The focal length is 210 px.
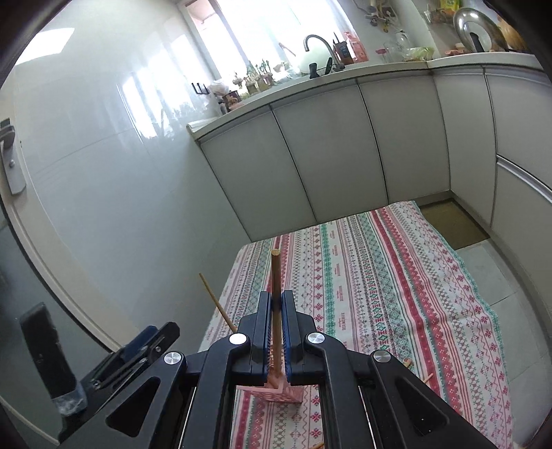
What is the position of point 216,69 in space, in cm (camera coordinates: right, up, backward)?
(-47.2, 134.8, -120.5)

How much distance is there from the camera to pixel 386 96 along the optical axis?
2.252 feet

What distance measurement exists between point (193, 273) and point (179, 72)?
44.38 inches

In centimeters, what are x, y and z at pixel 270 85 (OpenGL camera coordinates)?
(-4.4, 110.1, -120.0)

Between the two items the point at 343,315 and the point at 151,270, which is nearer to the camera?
the point at 343,315

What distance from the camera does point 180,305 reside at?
653 mm

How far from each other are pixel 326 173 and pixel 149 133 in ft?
2.644

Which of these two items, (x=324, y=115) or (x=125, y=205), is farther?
(x=324, y=115)

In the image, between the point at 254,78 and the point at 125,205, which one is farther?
the point at 254,78

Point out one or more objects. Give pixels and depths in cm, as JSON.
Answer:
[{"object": "basket", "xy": [279, 392], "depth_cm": 21.2}]

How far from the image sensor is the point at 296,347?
7.4 centimetres

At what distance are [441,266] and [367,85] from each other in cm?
80.5

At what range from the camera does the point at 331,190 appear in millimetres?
1009

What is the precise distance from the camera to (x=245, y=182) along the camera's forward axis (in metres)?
1.049

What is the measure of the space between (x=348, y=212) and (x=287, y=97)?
648 mm

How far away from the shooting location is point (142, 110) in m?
0.598

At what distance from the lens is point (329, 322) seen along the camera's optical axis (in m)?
0.383

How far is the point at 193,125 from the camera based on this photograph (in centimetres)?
90.0
